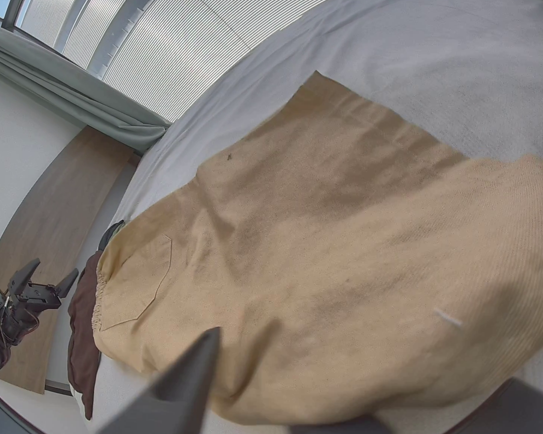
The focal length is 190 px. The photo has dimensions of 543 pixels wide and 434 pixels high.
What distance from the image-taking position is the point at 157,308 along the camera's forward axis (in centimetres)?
15.5

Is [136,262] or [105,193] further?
[105,193]

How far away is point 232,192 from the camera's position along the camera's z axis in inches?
7.09

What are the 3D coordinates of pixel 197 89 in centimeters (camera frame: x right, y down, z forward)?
(-42.9, -79.2, 101.4)

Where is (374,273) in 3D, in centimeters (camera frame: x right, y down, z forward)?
(5.0, 2.6, 8.7)

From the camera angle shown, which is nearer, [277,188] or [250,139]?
[277,188]

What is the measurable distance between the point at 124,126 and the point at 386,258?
4.570ft

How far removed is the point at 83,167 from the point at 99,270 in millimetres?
1020

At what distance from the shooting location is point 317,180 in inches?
5.69

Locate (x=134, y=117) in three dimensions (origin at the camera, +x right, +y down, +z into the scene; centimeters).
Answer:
(-82.9, -64.1, 95.6)

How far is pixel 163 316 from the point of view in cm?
15.0

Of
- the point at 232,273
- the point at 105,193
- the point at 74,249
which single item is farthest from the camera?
the point at 105,193

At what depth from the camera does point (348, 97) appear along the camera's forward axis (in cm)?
15.4

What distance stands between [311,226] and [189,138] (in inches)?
19.41

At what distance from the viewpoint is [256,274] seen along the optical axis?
13.0 centimetres

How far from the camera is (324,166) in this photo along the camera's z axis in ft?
0.479

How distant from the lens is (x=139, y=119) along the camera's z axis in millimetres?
976

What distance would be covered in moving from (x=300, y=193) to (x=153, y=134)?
127.8 cm

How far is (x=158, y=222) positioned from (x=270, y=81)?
0.317m

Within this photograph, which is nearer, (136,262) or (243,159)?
(243,159)

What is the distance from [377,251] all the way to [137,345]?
23.3 cm

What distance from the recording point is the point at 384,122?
125mm

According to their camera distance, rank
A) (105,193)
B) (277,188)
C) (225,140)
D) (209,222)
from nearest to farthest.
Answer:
1. (277,188)
2. (209,222)
3. (225,140)
4. (105,193)
